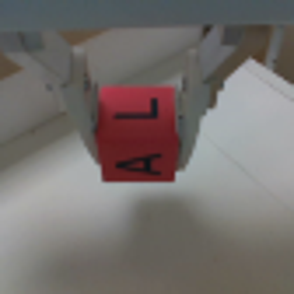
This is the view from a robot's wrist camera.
Let's figure out how wide the pink block is. Give it in inches. Reply in plain English.

Close to 1.5 in.

Find the distance between the pale counter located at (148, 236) and the camera. Give it in inches. Reply in plain English.

Its depth is about 8.8 in.

What's the z-distance of the pink block from the camera, in inches? Reply in plain English.

6.7 in, roughly.

